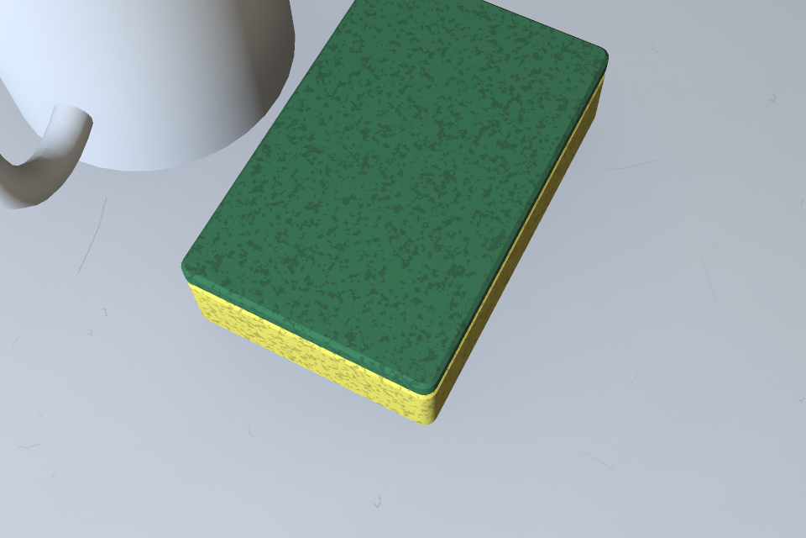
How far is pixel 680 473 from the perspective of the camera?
0.266 metres

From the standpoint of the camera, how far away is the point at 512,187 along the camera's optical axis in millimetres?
267

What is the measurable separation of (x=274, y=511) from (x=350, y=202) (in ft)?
0.242

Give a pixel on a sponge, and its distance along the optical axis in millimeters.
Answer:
(398, 194), 267 millimeters

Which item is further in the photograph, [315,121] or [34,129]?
[34,129]

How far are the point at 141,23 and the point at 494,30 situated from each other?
0.289 ft

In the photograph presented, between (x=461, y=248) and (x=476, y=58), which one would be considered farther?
(x=476, y=58)

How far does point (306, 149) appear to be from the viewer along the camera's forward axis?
0.897 feet

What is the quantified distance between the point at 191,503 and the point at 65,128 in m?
0.095

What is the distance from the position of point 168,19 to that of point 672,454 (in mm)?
153

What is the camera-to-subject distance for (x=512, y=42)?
0.285 metres

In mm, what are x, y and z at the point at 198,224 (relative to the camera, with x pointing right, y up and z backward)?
(-53, 11, -297)

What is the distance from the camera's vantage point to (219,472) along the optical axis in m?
0.269

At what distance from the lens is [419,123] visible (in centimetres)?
27.6

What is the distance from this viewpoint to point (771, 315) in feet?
0.928

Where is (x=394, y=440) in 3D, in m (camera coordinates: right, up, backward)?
(-0.002, -0.040, -0.272)

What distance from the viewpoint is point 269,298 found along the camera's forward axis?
25.7cm
